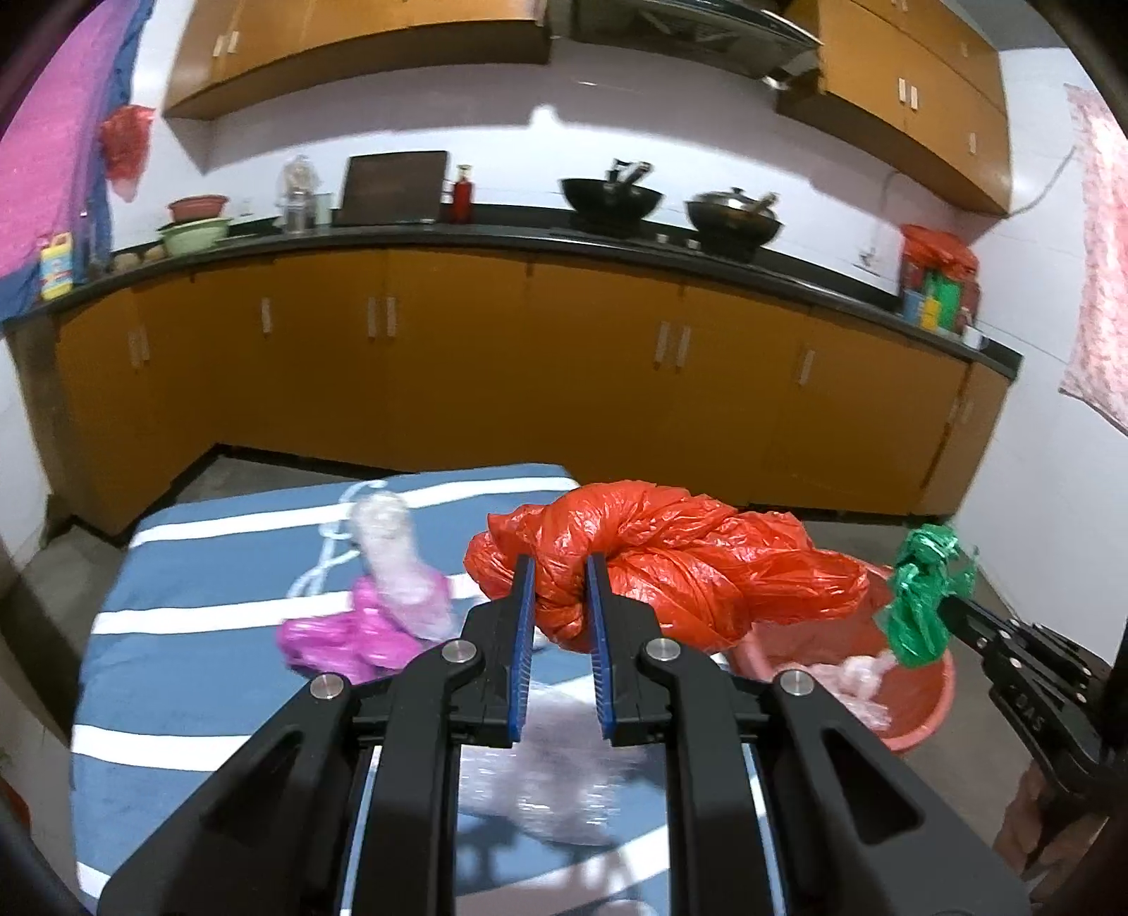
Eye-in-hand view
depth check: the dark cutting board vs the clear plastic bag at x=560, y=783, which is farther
dark cutting board
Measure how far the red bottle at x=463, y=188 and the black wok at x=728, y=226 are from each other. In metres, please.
0.899
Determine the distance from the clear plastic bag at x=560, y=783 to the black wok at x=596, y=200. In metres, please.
1.262
